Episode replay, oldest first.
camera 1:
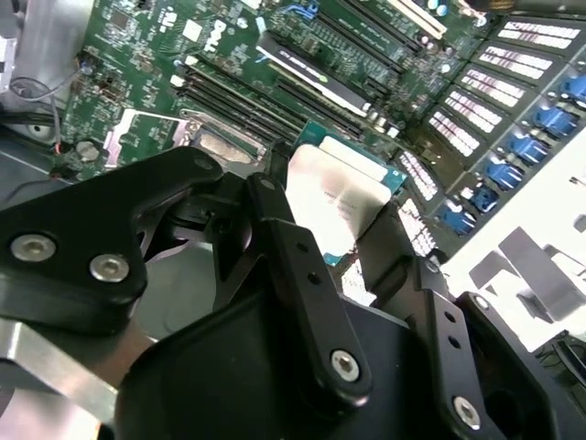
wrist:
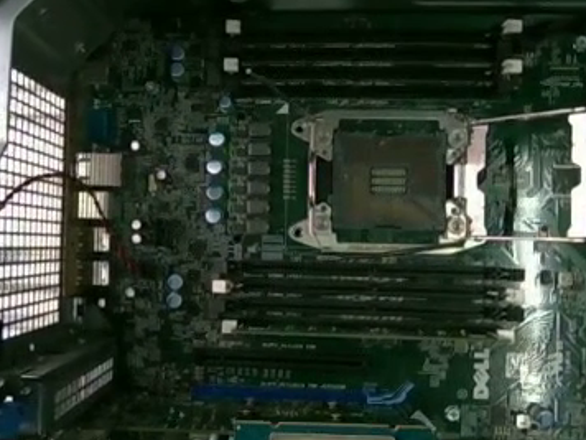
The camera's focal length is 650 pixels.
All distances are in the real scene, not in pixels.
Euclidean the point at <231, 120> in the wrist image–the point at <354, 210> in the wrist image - 0.081 m
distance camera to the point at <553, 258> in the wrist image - 0.348 m
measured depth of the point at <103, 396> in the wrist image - 0.316 m
